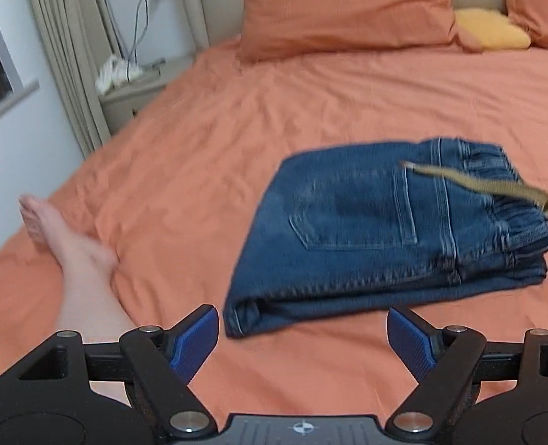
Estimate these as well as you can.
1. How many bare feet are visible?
There is one bare foot visible.
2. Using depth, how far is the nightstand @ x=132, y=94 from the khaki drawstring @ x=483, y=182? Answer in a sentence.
The distance is about 1.371 m.
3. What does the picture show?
A folded blue denim garment lies on a bed with orange covers, with a bare foot at the left and a black gripper in the foreground.
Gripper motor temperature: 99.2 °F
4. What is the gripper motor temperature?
99.2 °F
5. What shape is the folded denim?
Roughly rectangular, with rounded corners
